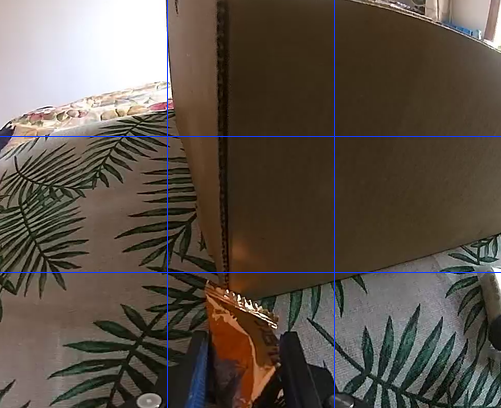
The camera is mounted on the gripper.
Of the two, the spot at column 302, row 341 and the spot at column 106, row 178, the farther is the spot at column 106, row 178.
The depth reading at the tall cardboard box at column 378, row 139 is 92 millimeters.
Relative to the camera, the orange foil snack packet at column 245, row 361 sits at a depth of 93 millimeters.
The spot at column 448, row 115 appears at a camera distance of 91 millimeters.
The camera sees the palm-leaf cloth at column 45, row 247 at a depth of 158 millimeters.
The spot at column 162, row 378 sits 82 millimeters from the camera.
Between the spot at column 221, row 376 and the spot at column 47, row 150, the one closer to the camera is the spot at column 221, row 376.
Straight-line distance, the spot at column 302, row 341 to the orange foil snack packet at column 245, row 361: 40 millimeters.
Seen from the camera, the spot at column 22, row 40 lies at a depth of 1291 millimeters.
